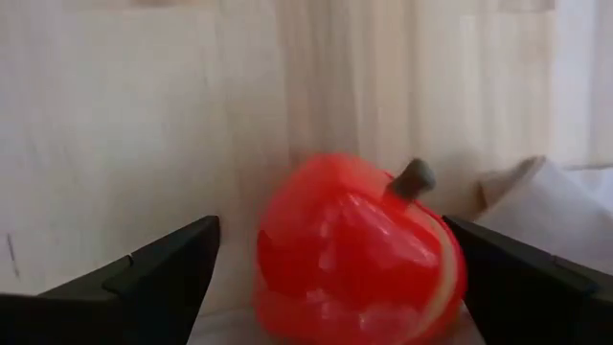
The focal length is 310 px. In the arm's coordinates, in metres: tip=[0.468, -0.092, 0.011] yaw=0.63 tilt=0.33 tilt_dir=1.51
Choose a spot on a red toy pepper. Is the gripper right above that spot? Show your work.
Red toy pepper: pixel (359, 251)
Spot straight below the gripper: (334, 227)
Error right in the image ≈ -0.006 m, after correcting for the viewing angle (in raw pixels, the point is right of the landing spot)
Error up in the image ≈ 0.005 m, after correcting for the viewing angle (in raw pixels, the point is below the landing spot)
Image right, in the arm's axes = (cos(yaw), sin(yaw)) = (cos(0.63), sin(0.63)) = (0.808, 0.589)
Image up, in the arm's axes = (-sin(yaw), cos(yaw)) = (-0.589, 0.808)
Move = error right × image right + error up × image up = -0.006 × (0.808, 0.589) + 0.005 × (-0.589, 0.808) = (-0.008, 0.001) m
New position = tip + move = (0.468, -0.092) + (-0.008, 0.001) = (0.460, -0.091) m
Length of the move = √((-0.008)² + 0.001²) = 0.008 m
Lined up (within 0.02 m)? 0.008 < 0.02, so yes
